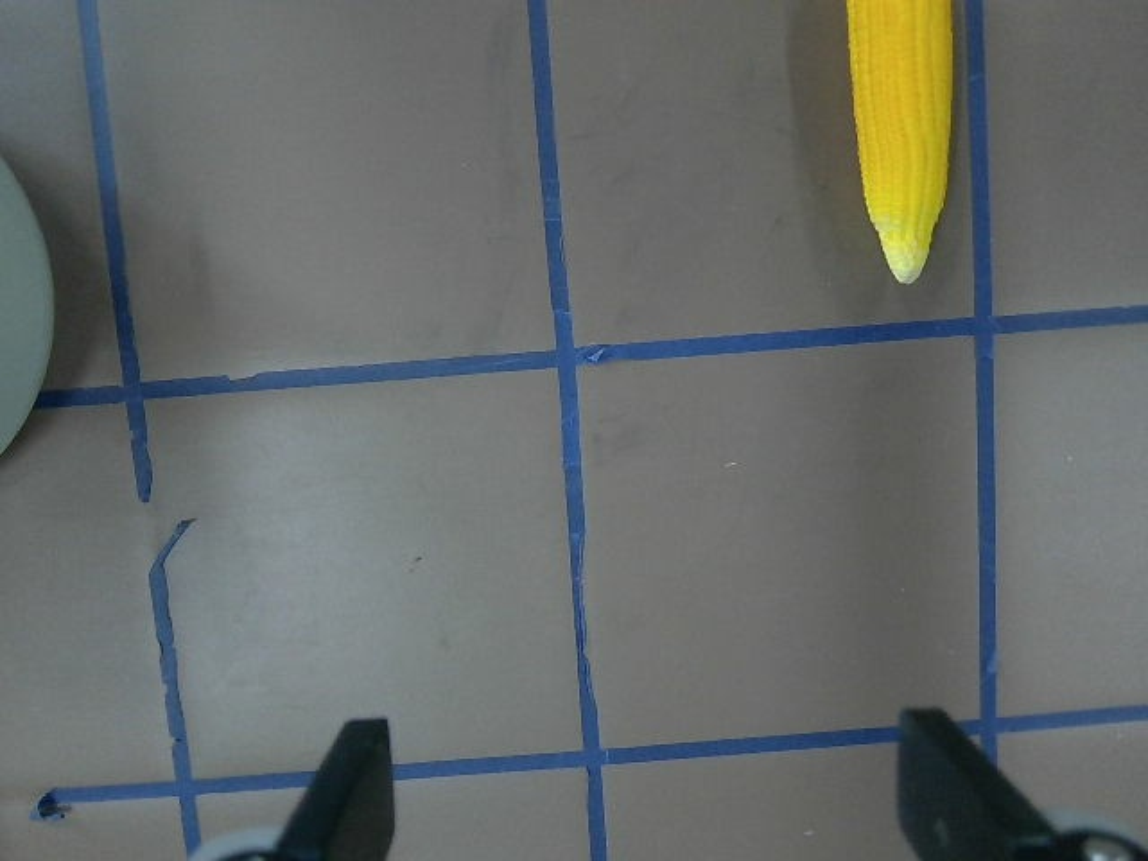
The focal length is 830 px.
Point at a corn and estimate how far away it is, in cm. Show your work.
Location: (899, 36)
Edge pixels: (858, 141), (947, 141)
Size in pixels = 947 - 858 = 89 px
Actual size: about 4.3 cm
Distance from the camera = focal length * actual size / size in pixels = 830 * 4.3 / 89 = 40.1 cm
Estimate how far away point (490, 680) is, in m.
0.494
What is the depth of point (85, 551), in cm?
48.2
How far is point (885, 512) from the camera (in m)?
0.483
